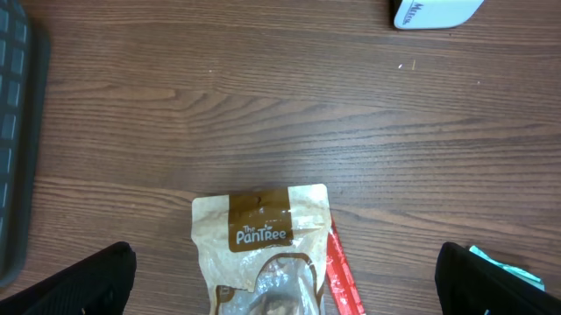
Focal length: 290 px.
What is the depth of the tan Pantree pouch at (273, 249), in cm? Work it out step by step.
Physical size: about 14.2 cm
Edges: (198, 249), (325, 249)
Size in pixels = 325 - 198 = 127 px
Distance from the camera = focal length * physical size / size in pixels = 290 * 14.2 / 127 = 32.4 cm
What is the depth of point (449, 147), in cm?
33.6
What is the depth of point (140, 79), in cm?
35.4
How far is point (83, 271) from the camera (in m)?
0.072
